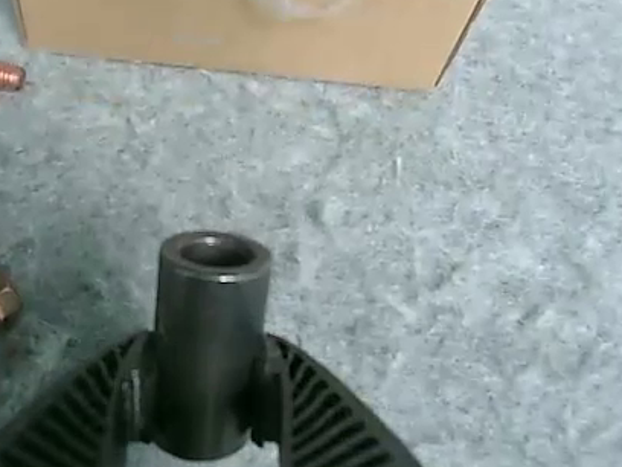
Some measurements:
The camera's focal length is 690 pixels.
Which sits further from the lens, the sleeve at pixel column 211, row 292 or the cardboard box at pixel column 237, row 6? cardboard box
